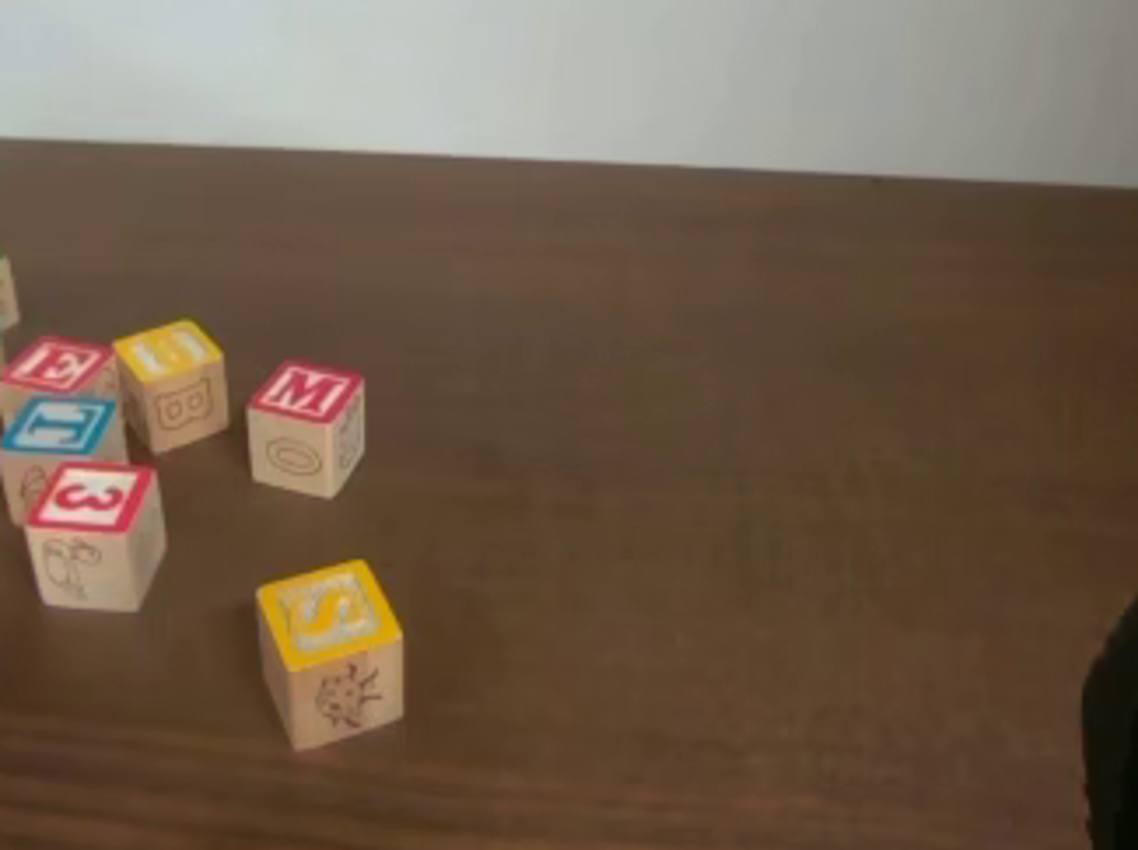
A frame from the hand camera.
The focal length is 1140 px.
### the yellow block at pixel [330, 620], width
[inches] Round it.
I'd estimate 1 inch.

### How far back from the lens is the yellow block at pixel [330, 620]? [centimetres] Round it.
Depth: 29 centimetres.

